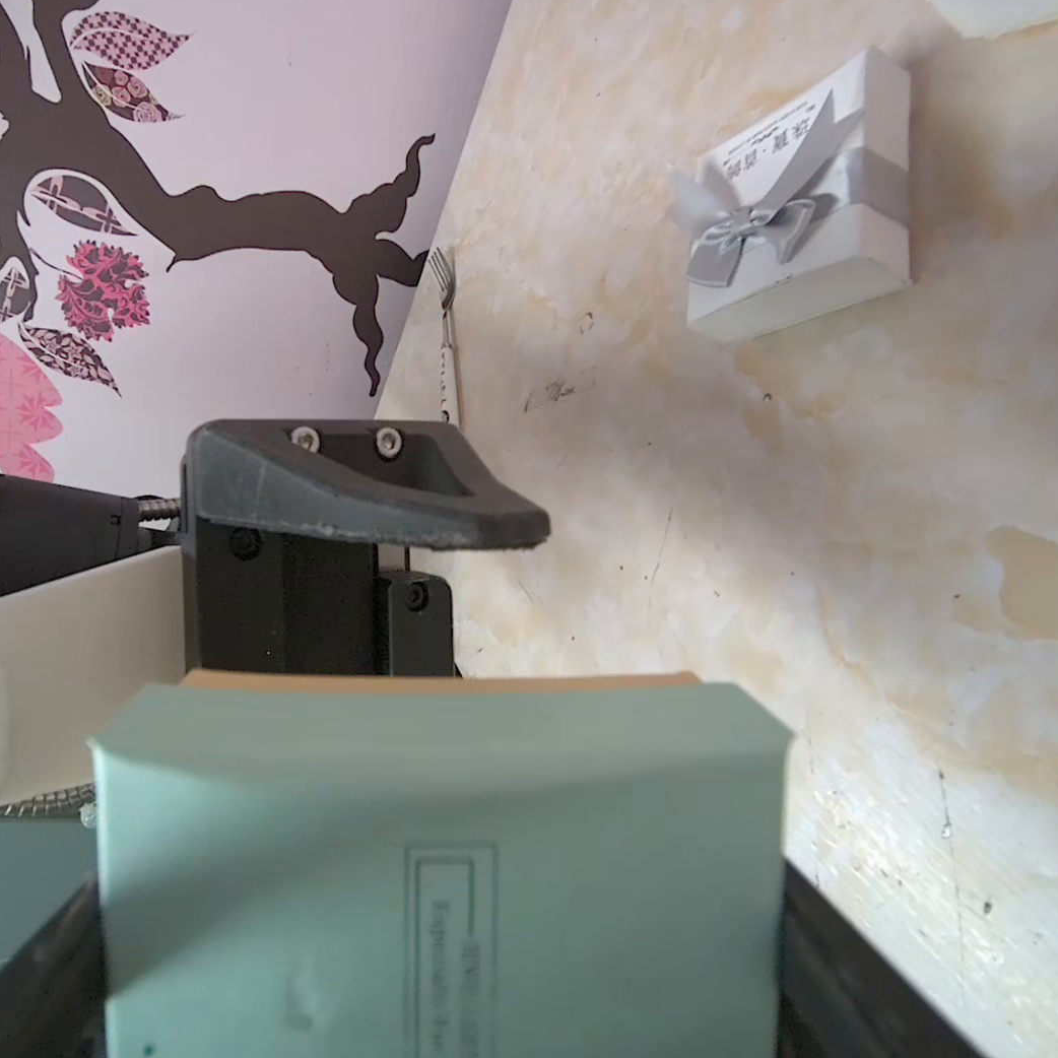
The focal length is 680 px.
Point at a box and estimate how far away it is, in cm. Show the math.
Pixel: (825, 258)
Endpoints: (770, 115), (834, 310)
Span in the image = sqrt((834 - 770)^2 + (310 - 115)^2) = 205 px
Physical span ≈ 7.5 cm
Distance = focal length * physical span / span in the image = 680 * 7.5 / 205 = 24.9 cm
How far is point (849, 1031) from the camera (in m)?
0.069
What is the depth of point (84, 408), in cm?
65.8
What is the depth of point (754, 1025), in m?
0.073
